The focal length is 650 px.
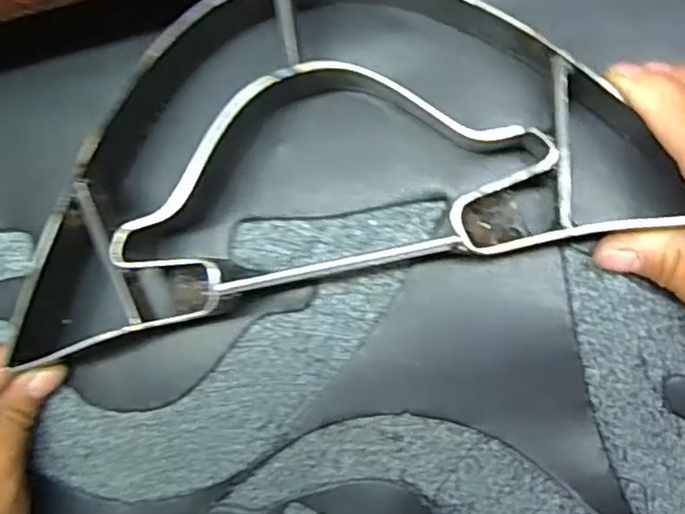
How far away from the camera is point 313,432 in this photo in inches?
10.53

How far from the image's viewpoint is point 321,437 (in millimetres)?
267

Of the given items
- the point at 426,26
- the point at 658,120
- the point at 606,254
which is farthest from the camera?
the point at 426,26

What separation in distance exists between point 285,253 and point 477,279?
0.265ft

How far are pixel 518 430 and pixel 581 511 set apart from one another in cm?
3.9

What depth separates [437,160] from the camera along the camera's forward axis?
0.259 m

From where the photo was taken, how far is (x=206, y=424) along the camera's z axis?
27.7cm

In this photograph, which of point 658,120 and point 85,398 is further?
point 85,398

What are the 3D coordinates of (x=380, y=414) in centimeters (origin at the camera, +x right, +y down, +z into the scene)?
(1.5, 6.4, 26.2)

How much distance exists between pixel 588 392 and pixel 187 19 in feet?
0.686

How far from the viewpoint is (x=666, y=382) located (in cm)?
24.2

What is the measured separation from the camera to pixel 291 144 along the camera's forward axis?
0.272 meters

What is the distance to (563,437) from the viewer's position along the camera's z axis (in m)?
0.246

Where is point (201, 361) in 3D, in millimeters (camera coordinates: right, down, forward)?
(-60, 45, 279)

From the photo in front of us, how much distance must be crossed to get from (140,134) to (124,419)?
0.402 ft

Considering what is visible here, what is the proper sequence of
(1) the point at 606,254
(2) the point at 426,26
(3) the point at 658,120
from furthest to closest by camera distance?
(2) the point at 426,26, (1) the point at 606,254, (3) the point at 658,120

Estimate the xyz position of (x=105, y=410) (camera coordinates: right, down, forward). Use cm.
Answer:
(-10.3, 6.7, 28.5)

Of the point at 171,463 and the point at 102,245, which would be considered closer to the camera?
the point at 102,245

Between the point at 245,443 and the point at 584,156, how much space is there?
0.591 feet

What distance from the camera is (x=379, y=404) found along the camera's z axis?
26.2cm

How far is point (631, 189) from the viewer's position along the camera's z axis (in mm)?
243

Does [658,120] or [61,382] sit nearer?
[658,120]
